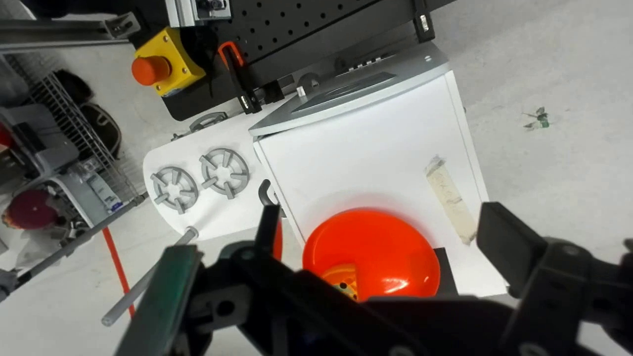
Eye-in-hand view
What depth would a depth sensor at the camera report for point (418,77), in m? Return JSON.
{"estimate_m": 0.39}
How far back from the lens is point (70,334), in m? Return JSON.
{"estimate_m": 2.25}
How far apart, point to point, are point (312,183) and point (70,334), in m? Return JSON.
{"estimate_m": 2.51}
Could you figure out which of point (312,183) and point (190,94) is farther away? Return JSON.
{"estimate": "point (190,94)"}
